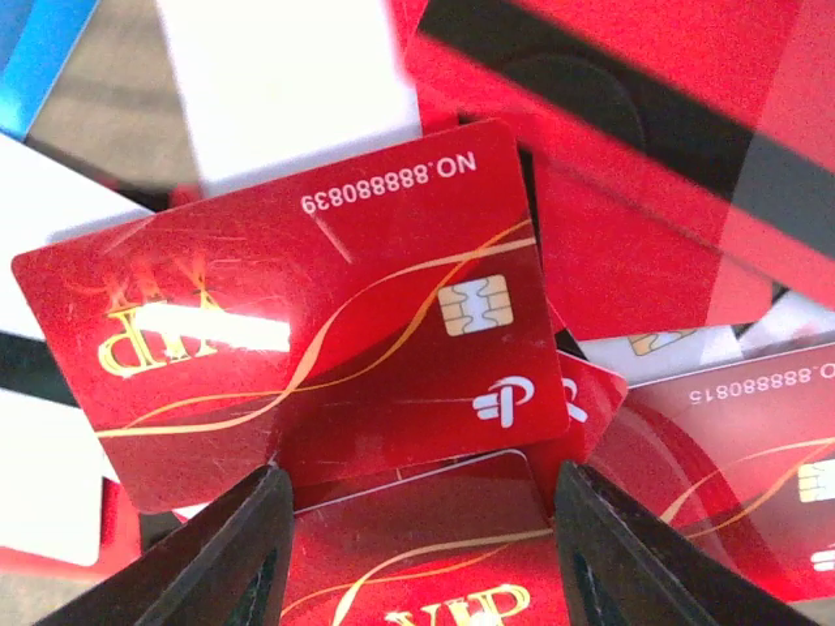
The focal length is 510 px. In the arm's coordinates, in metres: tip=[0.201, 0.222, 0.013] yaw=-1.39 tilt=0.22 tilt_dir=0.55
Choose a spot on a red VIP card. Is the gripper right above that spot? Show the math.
Red VIP card: pixel (418, 594)
Where the gripper would land: (423, 496)
Offset right in the image ~ -0.002 m
Offset up in the image ~ -0.021 m
Image right, in the arm's axes = (cos(yaw), sin(yaw)) = (cos(-1.39), sin(-1.39)) = (0.180, -0.984)
Image up, in the arm's axes = (-sin(yaw), cos(yaw)) = (0.984, 0.180)
Move = offset right * image right + offset up * image up = -0.002 * (0.180, -0.984) + (-0.021) * (0.984, 0.180) = (-0.021, -0.002) m
Goal = tip + move = (0.201, 0.222) + (-0.021, -0.002) = (0.180, 0.220) m
Length of the move = sqrt((-0.021)**2 + (-0.002)**2) = 0.021 m
Lined up (within 0.02 m)? 0.021 >= 0.02, so no
